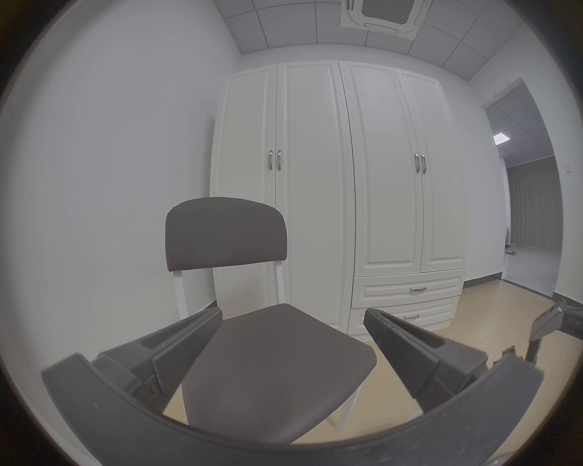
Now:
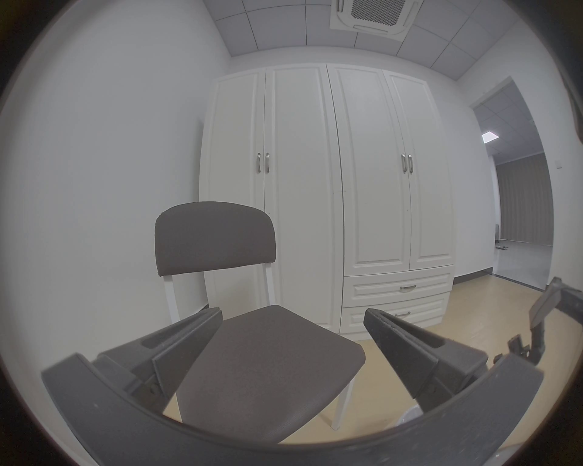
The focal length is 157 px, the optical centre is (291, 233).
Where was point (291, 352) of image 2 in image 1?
[301, 353]
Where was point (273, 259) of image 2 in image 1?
[284, 257]
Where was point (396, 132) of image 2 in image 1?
[409, 131]
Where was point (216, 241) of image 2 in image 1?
[227, 237]
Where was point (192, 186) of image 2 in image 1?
[203, 183]
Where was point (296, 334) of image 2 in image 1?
[306, 333]
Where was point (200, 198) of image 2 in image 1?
[211, 195]
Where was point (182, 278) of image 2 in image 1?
[191, 274]
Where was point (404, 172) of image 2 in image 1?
[417, 172]
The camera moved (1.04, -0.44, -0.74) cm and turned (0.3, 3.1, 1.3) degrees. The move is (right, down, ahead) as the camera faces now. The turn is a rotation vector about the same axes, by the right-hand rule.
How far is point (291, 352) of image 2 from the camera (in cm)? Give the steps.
Same point in image 1: (301, 353)
Lens distortion: too large to triangulate
Depth ≈ 30.3 cm
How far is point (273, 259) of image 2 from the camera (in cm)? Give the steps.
Same point in image 1: (284, 257)
Lens distortion: small
Without the rotation = (284, 257) rotated by (-0.3, -3.1, -1.3) degrees = (276, 258)
Parallax in x = 276 - 273 = 3 px, too small to triangulate
Depth ≈ 56.5 cm
